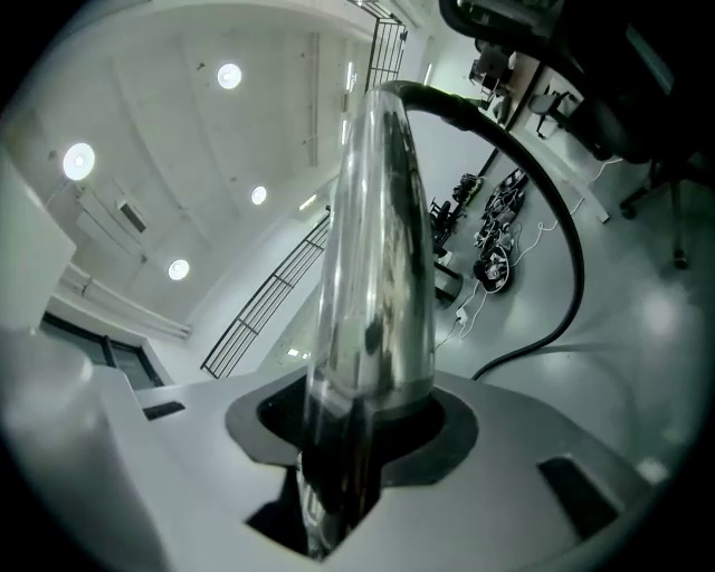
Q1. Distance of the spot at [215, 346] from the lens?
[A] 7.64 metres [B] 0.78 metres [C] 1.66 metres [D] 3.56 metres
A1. [D]

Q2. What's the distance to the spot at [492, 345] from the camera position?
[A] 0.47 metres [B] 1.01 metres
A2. [B]

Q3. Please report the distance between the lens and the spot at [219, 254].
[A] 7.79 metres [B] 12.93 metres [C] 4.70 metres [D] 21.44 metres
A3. [C]

